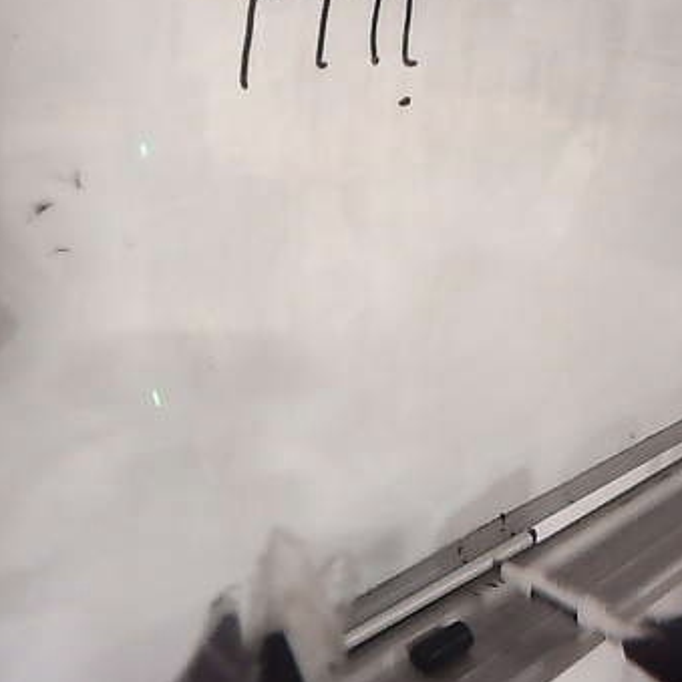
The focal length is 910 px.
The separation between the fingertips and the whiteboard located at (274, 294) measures 27 centimetres.
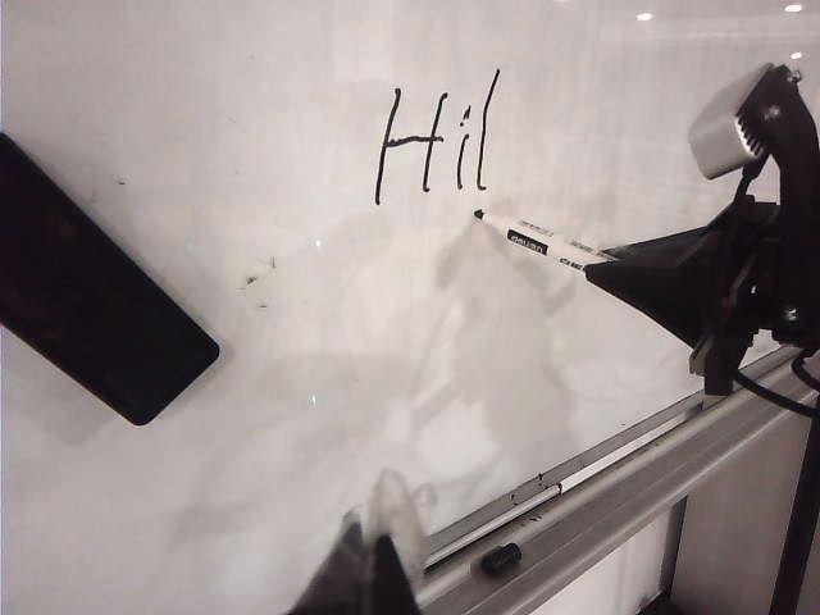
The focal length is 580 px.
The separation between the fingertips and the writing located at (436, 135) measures 29 centimetres.
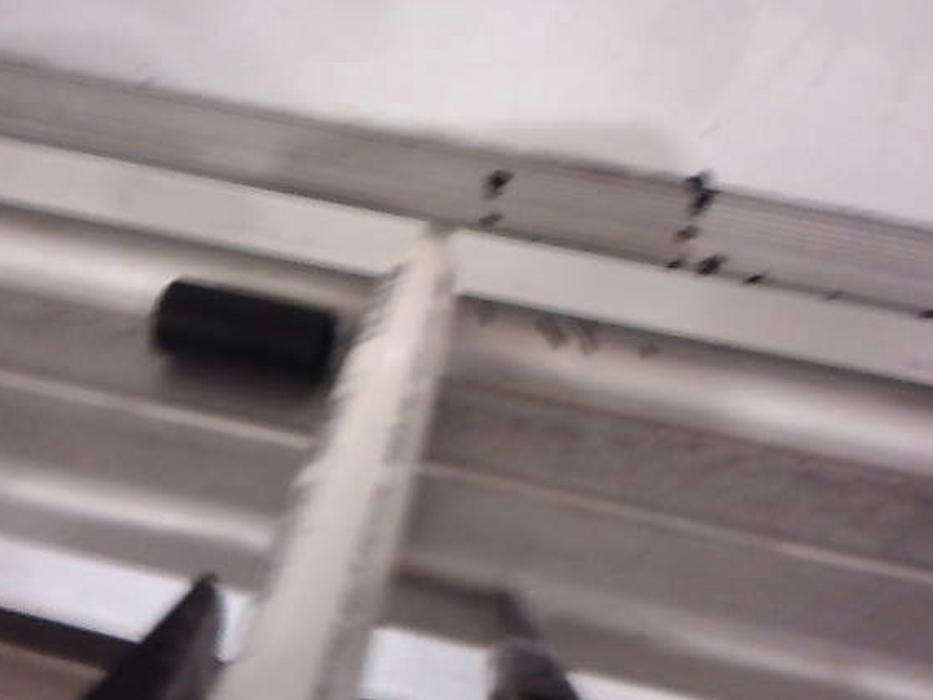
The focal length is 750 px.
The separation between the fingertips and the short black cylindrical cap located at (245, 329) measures 6 centimetres.
